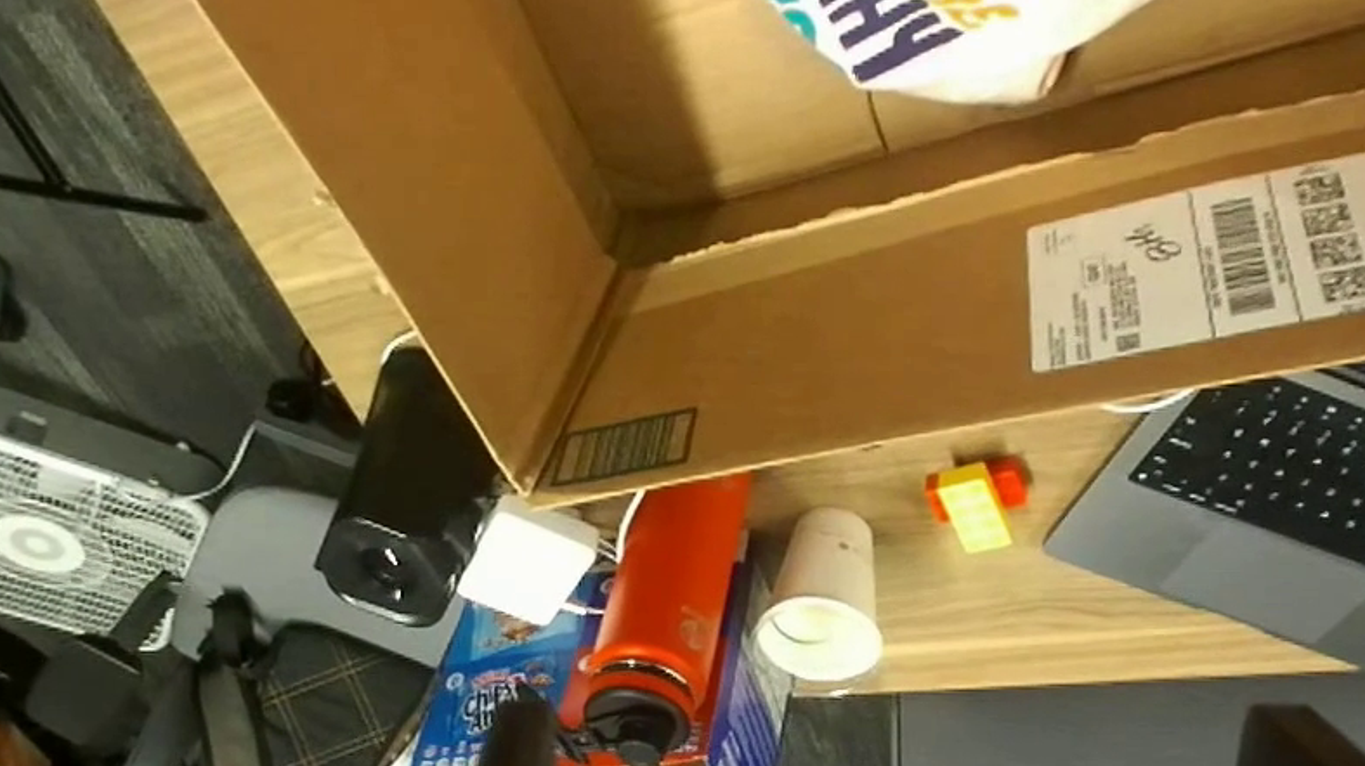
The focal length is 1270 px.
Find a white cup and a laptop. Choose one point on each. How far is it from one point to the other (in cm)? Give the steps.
White cup: pixel (819, 640), depth ≈ 89.5 cm
Laptop: pixel (1358, 506), depth ≈ 83.0 cm
Gap in the image plane ≈ 35.5 cm
Depth gap = 89.5 - 83.0 = 6.5 cm
Distance = √(gap in the image plane² + depth gap²) = √(35.5² + 6.5²) = 36.1 cm
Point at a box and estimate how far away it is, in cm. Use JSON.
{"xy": [703, 250], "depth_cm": 69.9}
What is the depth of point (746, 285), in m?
0.67
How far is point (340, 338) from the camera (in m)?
0.93
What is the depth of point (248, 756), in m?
1.51
